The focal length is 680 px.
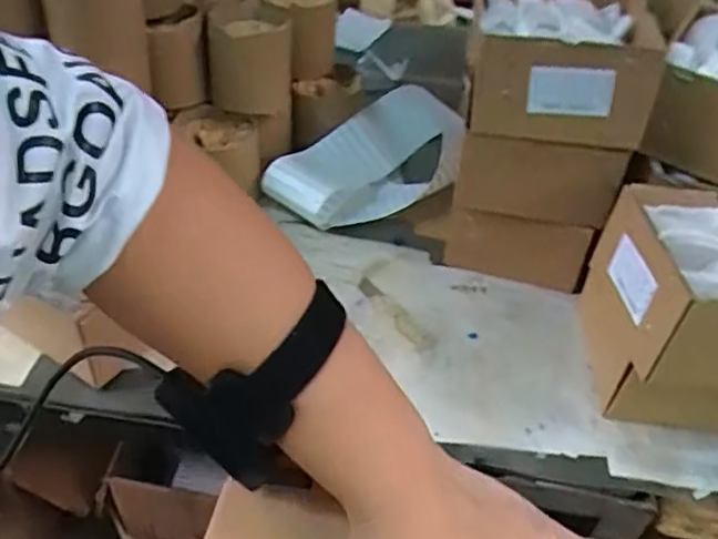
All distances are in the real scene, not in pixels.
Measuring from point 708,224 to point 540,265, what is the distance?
0.178 meters

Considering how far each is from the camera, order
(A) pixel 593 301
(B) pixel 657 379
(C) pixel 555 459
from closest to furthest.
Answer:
(B) pixel 657 379 < (C) pixel 555 459 < (A) pixel 593 301

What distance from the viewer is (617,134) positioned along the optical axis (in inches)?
23.53

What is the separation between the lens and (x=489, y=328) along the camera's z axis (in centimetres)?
68.5

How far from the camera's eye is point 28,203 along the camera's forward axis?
0.221m

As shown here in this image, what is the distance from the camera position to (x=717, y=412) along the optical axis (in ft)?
1.937

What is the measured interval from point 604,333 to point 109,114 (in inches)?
19.83

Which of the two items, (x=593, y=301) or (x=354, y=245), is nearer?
(x=593, y=301)

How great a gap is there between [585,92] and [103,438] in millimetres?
635

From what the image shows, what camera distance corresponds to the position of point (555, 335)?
0.681 meters

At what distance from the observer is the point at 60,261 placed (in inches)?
9.72

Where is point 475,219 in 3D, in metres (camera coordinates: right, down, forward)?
(0.119, -0.051, 0.698)

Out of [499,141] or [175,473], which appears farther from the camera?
[175,473]

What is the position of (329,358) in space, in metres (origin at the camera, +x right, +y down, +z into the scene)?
(-0.012, 0.038, 0.291)

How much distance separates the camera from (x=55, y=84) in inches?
9.40

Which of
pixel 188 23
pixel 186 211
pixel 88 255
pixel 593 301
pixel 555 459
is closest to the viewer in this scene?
pixel 88 255

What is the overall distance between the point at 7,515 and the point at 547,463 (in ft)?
2.116

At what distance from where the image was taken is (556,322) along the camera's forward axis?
694 mm

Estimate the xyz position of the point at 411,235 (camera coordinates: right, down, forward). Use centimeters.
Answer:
(5.9, -3.8, 76.4)

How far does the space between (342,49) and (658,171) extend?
0.566 m

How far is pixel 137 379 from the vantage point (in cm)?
63.1

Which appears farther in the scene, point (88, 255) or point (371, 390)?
point (371, 390)

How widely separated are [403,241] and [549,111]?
232 millimetres
